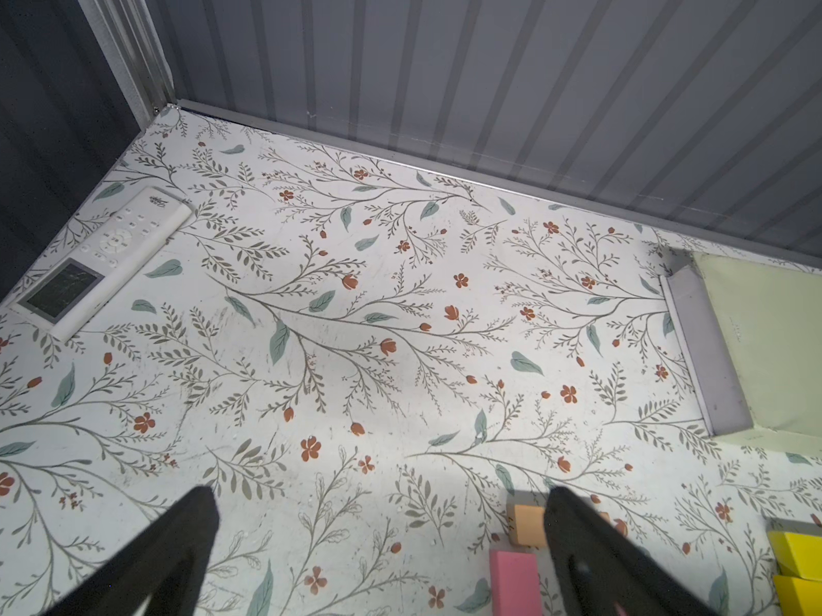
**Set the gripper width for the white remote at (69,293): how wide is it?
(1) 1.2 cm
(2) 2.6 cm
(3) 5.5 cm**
3

